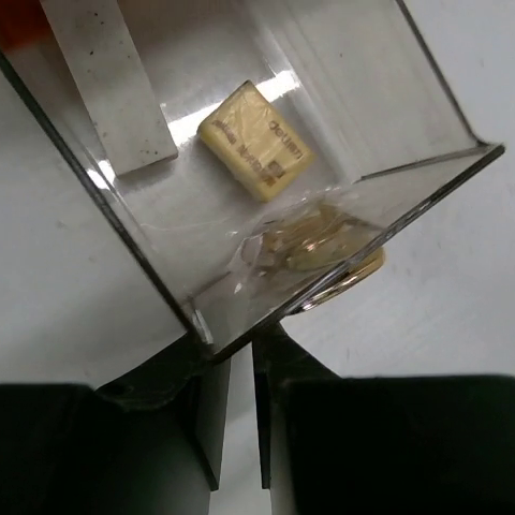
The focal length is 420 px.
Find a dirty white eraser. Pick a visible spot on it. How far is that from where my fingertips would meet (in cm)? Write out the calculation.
Where the fingertips would meet: pixel (238, 309), depth ≈ 14.9 cm
Dirty white eraser: pixel (88, 27), depth ≈ 12.1 cm
Ahead = object depth - fingertip depth = 12.1 - 14.9 = -2.8 cm
Right of the fingertips ≈ -4.3 cm
Down from the fingertips ≈ -8.5 cm
Distance = √(ahead² + right² + down²) = √((-2.8)² + (-4.3)² + (-8.5)²) = 9.9 cm
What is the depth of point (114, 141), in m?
0.127
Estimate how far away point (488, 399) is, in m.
0.033
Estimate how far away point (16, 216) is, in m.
0.134
